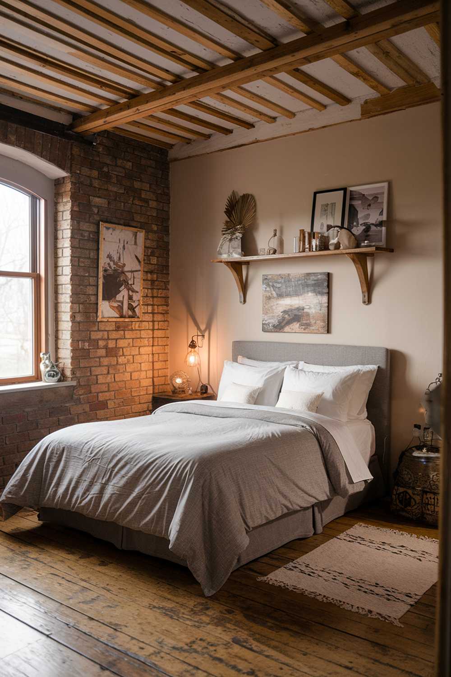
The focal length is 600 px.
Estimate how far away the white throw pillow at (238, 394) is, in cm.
463.3
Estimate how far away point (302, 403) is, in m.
4.27
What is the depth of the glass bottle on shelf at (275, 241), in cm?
507.8
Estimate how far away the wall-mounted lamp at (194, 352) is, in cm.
562.9
